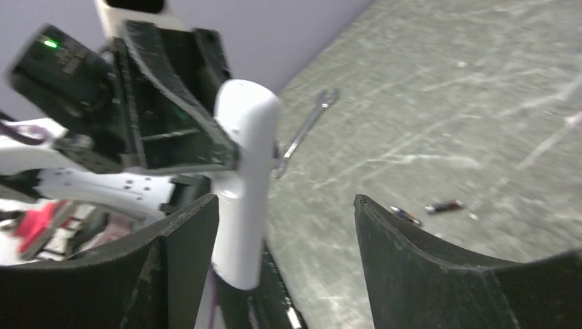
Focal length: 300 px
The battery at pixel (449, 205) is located 29.8 cm from the end effector's fingertips.
